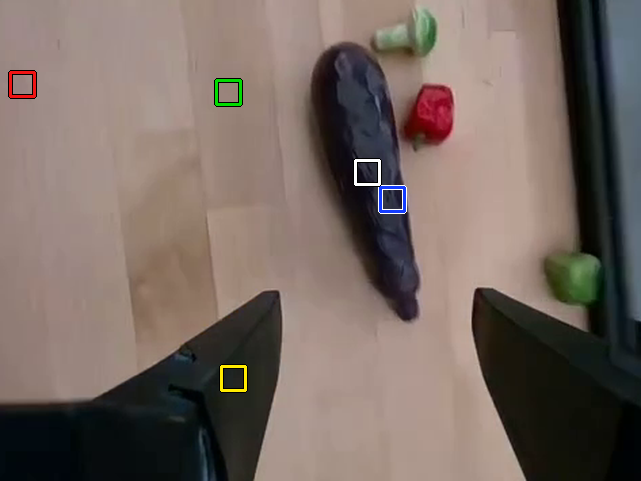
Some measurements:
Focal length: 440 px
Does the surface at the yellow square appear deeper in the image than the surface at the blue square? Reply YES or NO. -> NO.
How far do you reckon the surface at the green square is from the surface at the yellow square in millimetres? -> Approximately 218 millimeters.
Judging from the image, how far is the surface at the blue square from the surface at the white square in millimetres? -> Approximately 20 millimeters.
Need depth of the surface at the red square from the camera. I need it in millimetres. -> Approximately 241 millimeters.
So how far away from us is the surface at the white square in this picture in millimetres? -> Approximately 234 millimeters.
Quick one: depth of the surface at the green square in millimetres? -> Approximately 258 millimeters.
